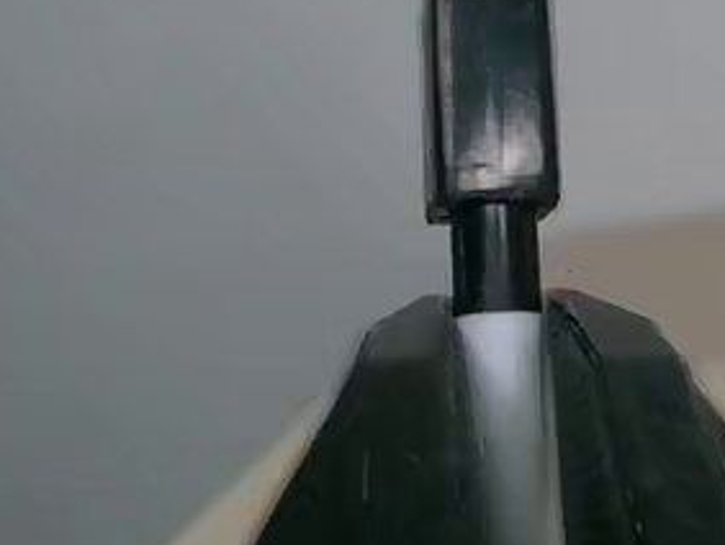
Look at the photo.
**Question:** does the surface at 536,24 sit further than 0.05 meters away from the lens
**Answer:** Yes.

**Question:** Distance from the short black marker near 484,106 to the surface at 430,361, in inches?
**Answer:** 1.4 inches.

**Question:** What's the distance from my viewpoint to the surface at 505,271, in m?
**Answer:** 0.099 meters.

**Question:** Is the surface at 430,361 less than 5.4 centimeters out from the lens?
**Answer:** No.

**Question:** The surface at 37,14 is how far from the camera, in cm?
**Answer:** 81.7 centimeters.

